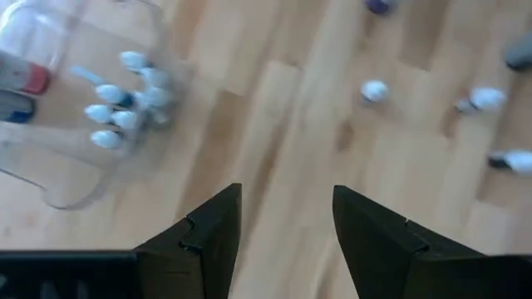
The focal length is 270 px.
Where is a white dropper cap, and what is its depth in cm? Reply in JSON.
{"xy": [98, 112], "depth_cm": 26.7}
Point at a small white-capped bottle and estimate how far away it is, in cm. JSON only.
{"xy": [374, 90], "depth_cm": 26.1}
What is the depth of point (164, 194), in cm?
30.0
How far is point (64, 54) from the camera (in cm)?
30.5
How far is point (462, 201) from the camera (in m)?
0.296
